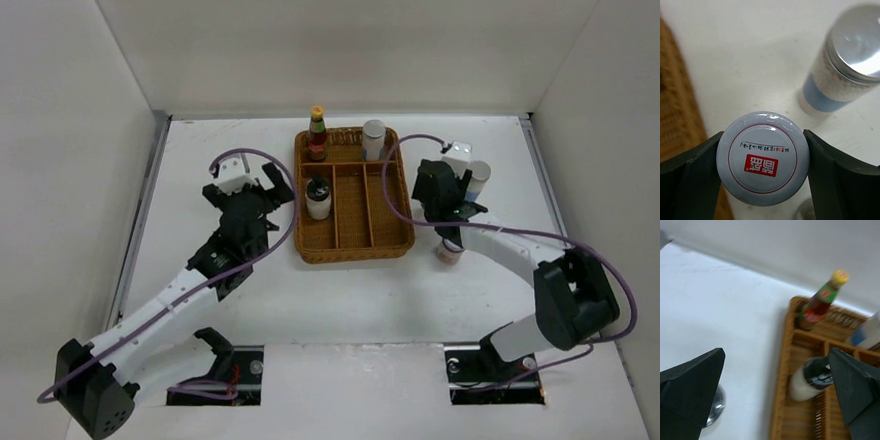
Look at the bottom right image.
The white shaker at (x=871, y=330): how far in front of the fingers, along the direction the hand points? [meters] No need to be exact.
0.19 meters
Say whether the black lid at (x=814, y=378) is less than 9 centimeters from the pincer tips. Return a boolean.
false
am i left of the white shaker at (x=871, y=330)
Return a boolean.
true
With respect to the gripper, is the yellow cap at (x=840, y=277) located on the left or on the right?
right
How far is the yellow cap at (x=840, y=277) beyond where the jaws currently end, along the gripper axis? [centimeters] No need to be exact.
23 centimeters
